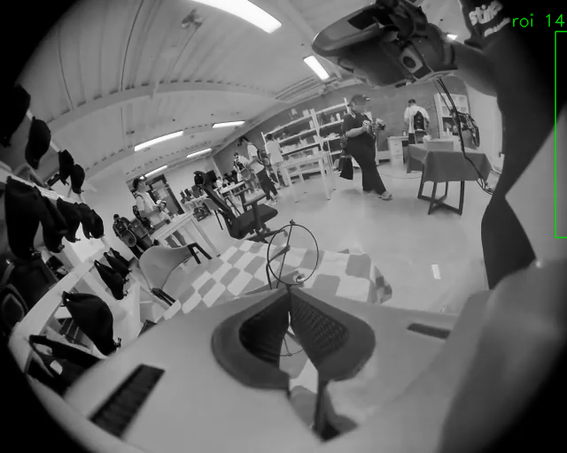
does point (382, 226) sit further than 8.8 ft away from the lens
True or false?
false
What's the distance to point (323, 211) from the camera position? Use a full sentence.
The image puts point (323, 211) at a depth of 6.8 ft.
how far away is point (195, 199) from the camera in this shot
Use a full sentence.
The depth at point (195, 199) is 13.9 ft.
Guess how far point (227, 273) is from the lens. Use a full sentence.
Looking through the camera, point (227, 273) is about 1.6 ft away.
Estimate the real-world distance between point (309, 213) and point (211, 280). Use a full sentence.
The segment joining point (309, 213) and point (211, 280) has a length of 6.1 ft.
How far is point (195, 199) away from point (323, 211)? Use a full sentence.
A string stretched from point (195, 199) to point (323, 211) would measure 14.7 ft.
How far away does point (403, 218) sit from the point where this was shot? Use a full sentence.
The z-distance from the camera to point (403, 218) is 4.1 ft.
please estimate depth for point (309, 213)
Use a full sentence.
The camera is separated from point (309, 213) by 7.1 ft.
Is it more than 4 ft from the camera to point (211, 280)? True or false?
false
